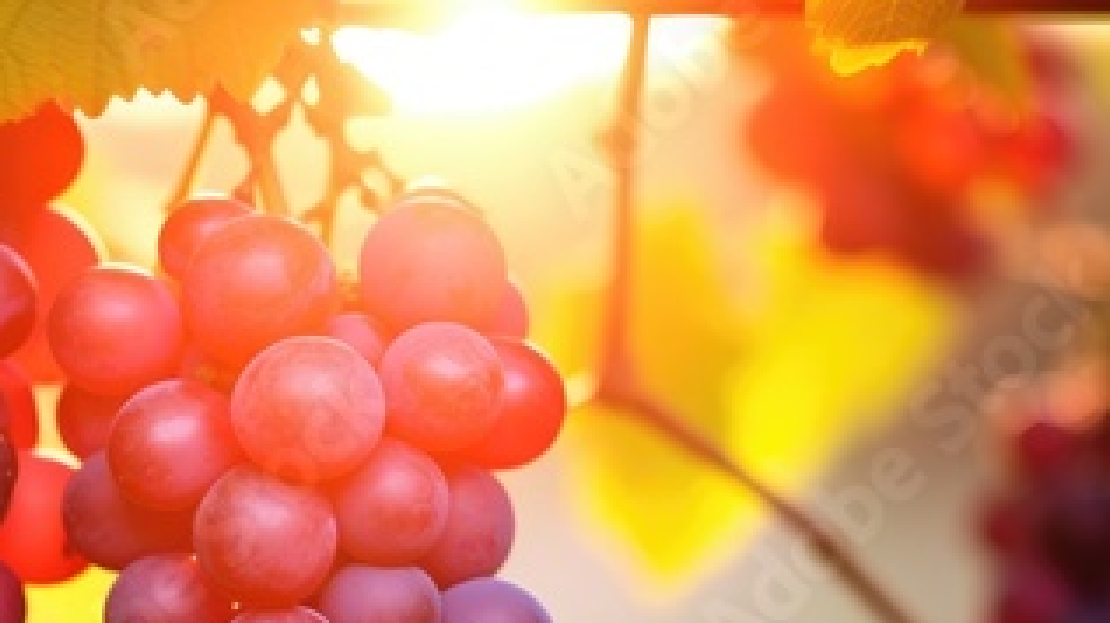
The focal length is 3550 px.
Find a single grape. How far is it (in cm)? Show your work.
Location: (306, 411)
Endpoints: (229, 407), (386, 411)
Span in the image = sqrt((386 - 229)^2 + (411 - 407)^2) = 157 px
True span ≈ 2.5 cm
Distance from the camera = focal length * true span / span in the image = 3550 * 2.5 / 157 = 56.5 cm
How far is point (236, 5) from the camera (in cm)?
57.4
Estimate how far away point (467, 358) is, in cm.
57.1
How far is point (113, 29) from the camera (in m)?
0.575
